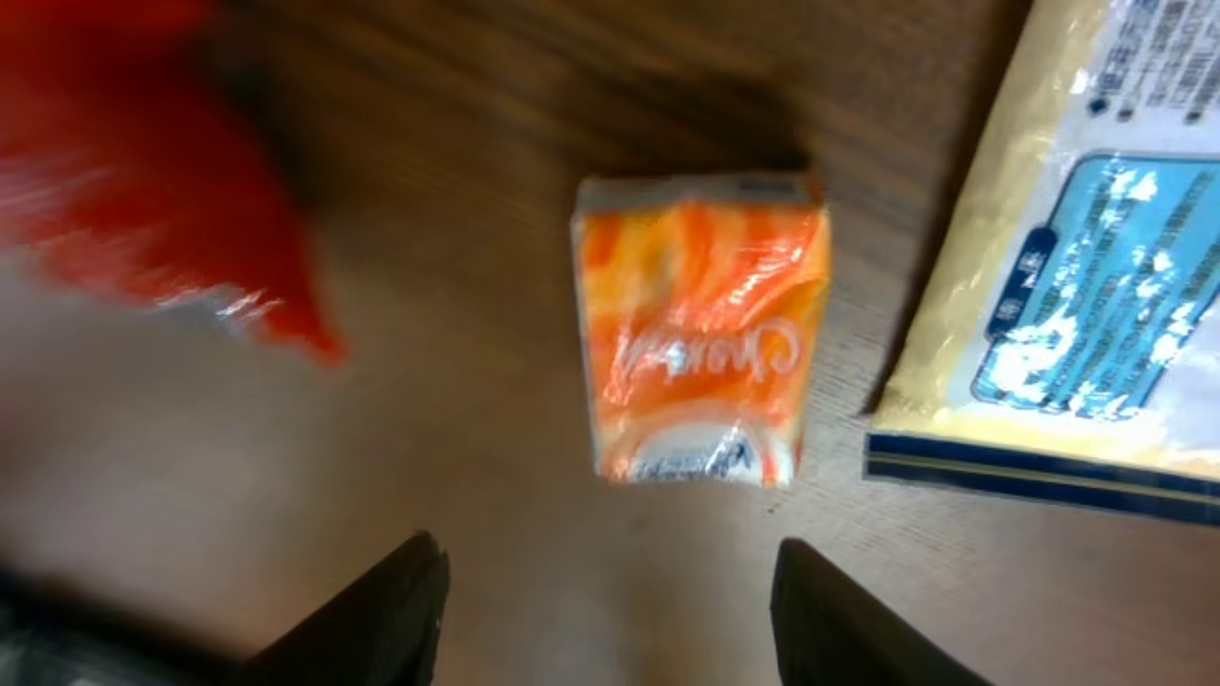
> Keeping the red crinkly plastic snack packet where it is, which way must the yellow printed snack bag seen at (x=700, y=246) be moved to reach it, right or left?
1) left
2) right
1) left
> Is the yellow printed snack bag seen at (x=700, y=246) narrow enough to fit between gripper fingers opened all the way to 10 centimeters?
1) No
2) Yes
2) Yes
